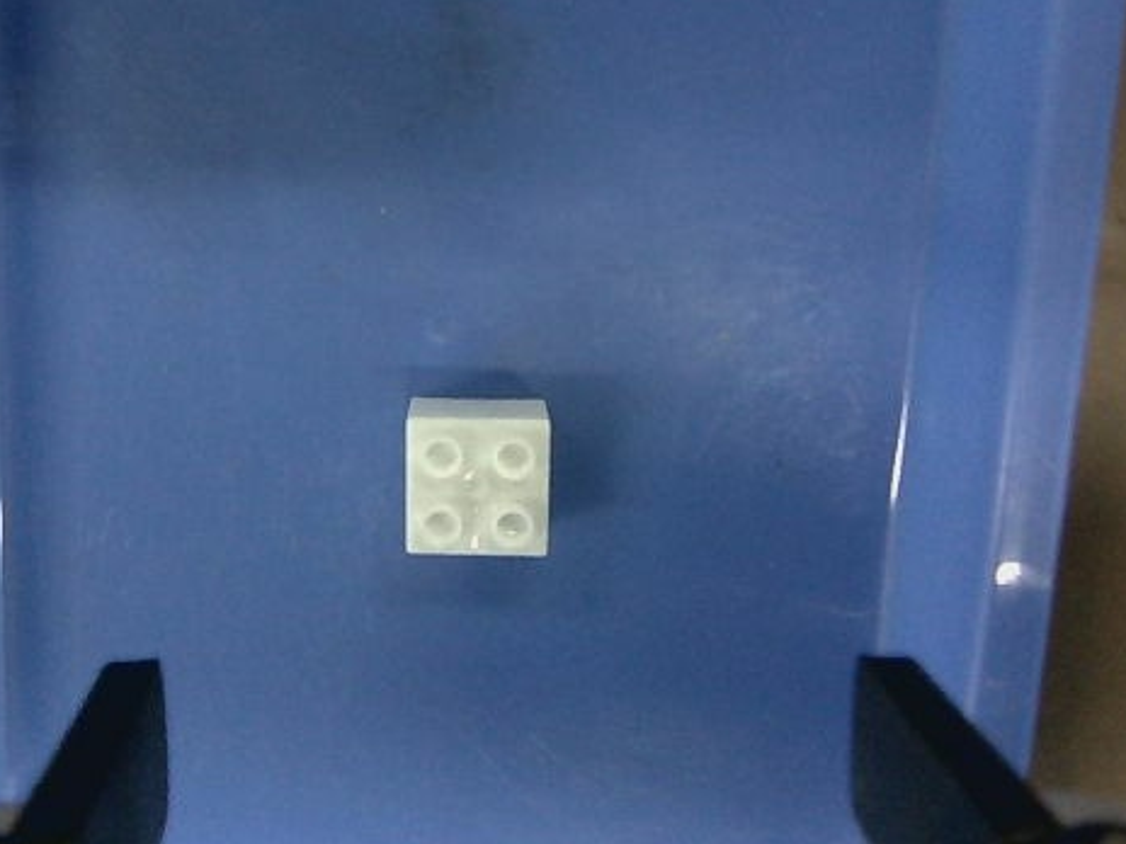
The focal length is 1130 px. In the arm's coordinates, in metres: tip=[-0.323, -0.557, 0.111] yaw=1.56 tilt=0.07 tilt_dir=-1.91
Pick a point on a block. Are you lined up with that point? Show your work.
Block: at (476, 452)
Where the gripper would land: (510, 489)
Offset right in the image ≈ -0.007 m
Offset up in the image ≈ 0.008 m
Image right, in the arm's axes = (cos(yaw), sin(yaw)) = (cos(1.56), sin(1.56)) = (0.011, 1.000)
Image up, in the arm's axes = (-sin(yaw), cos(yaw)) = (-1.000, 0.011)
Move = offset right × image right + offset up × image up = -0.007 × (0.011, 1.000) + 0.008 × (-1.000, 0.011) = (-0.008, -0.007) m
Target = tip + move = (-0.323, -0.557) + (-0.008, -0.007) = (-0.331, -0.564) m
Distance to move = √((-0.008)² + (-0.007)²) = 0.011 m
Lined up (within 0.02 m)? 0.011 < 0.02, so yes
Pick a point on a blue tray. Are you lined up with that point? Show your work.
Blue tray: at (314, 56)
Where the gripper would land: (510, 489)
Offset right in the image ≈ -0.043 m
Offset up in the image ≈ 0.099 m
Image right, in the arm's axes = (cos(yaw), sin(yaw)) = (cos(1.56), sin(1.56)) = (0.011, 1.000)
Image up, in the arm's axes = (-sin(yaw), cos(yaw)) = (-1.000, 0.011)
Move = offset right × image right + offset up × image up = -0.043 × (0.011, 1.000) + 0.099 × (-1.000, 0.011) = (-0.099, -0.042) m
Target = tip + move = (-0.323, -0.557) + (-0.099, -0.042) = (-0.422, -0.599) m
Distance to move = √((-0.099)² + (-0.042)²) = 0.108 m
Lined up (within 0.02 m)? 0.108 ≥ 0.02, so no
